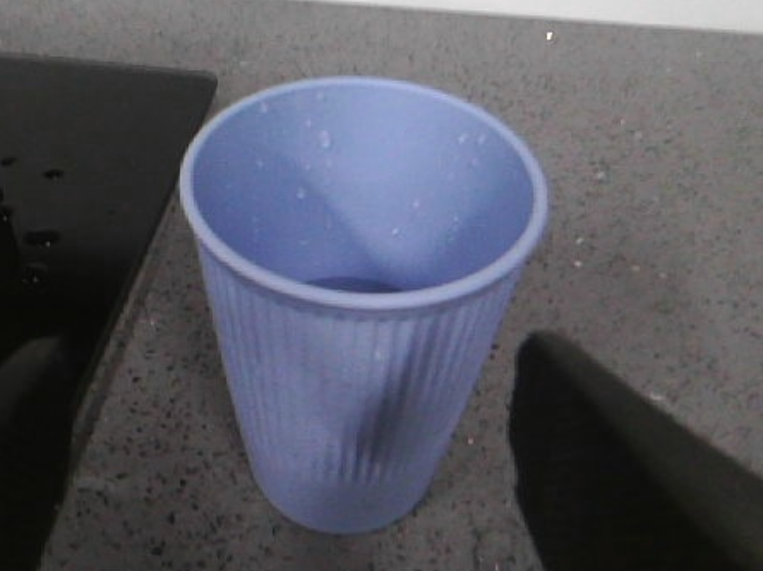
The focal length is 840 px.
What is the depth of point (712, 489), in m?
0.076
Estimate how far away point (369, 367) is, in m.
0.177
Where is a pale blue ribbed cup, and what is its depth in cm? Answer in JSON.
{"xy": [367, 211], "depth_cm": 24.1}
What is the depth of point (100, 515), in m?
0.236
